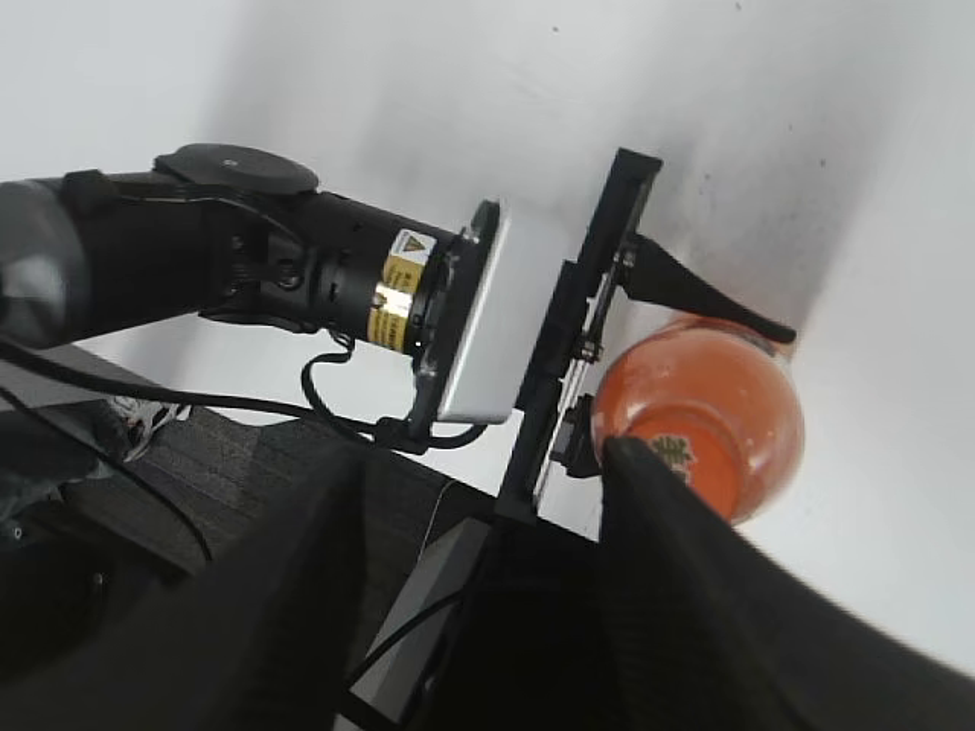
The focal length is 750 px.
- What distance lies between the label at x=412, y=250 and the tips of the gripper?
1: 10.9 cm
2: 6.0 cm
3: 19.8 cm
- 3: 19.8 cm
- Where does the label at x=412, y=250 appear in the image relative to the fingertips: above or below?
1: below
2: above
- 2: above
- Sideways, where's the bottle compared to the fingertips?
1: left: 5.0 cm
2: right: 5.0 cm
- 2: right: 5.0 cm
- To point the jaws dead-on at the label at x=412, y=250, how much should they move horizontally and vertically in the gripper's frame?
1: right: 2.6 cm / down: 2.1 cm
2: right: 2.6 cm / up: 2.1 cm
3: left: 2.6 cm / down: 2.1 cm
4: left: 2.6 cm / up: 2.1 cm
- 3: left: 2.6 cm / down: 2.1 cm
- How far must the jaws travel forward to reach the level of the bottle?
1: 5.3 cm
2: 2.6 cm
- 1: 5.3 cm
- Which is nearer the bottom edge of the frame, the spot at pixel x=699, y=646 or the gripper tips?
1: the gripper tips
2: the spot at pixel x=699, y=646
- 2: the spot at pixel x=699, y=646
